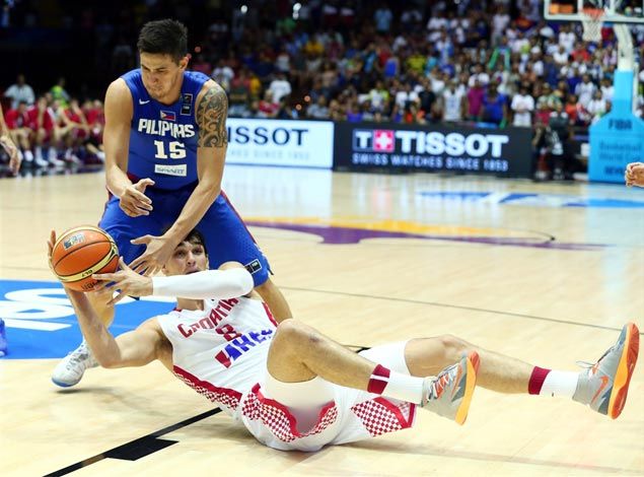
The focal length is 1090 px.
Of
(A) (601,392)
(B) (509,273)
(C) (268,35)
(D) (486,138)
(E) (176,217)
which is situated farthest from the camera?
(C) (268,35)

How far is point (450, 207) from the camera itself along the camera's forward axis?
15.0 m

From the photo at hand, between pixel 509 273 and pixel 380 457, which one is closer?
pixel 380 457

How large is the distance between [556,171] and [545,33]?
4299 millimetres

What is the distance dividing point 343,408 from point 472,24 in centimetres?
2170

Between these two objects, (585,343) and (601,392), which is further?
(585,343)

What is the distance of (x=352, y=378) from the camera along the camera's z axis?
416cm

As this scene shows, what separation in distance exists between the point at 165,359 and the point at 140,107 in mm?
1476

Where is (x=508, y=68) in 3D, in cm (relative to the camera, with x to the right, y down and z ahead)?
(391, -356, 2288)

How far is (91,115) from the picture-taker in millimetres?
21969

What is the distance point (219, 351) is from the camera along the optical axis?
4.66 meters

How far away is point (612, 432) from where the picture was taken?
4.93 metres

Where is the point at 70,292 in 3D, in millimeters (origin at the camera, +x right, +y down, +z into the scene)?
(-1027, 221, 4453)

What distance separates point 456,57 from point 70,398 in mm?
19925

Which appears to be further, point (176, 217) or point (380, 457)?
point (176, 217)

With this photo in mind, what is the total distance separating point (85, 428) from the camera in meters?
4.78

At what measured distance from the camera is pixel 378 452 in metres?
4.54

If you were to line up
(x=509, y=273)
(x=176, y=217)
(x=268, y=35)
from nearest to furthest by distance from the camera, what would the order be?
1. (x=176, y=217)
2. (x=509, y=273)
3. (x=268, y=35)

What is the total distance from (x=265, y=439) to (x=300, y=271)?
4934 mm

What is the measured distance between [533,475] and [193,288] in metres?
1.53

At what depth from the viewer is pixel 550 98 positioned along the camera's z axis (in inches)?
830

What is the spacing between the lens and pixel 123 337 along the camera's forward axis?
185 inches

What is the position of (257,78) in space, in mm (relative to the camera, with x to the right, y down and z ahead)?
(-1524, -3749, 25609)
